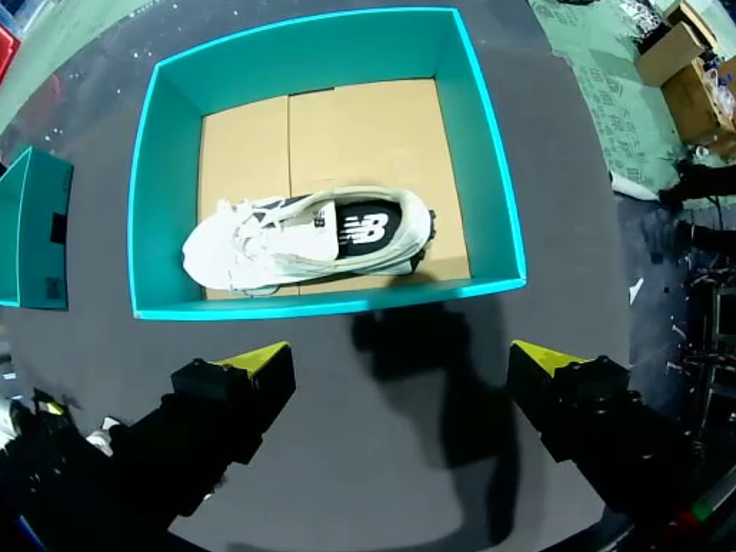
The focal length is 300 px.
The depth of the point at 636,166 is 1.063 meters.
The direct distance between the point at 385,279 and the point at 636,166 works out to 1.666 meters.
The point at 223,22 sits 0.487 meters from the camera.
Of the point at 405,172 and the point at 220,226, the one sitting further away is the point at 405,172.
A string stretched from the point at 405,172 to the point at 400,22 would measure 0.187 meters.
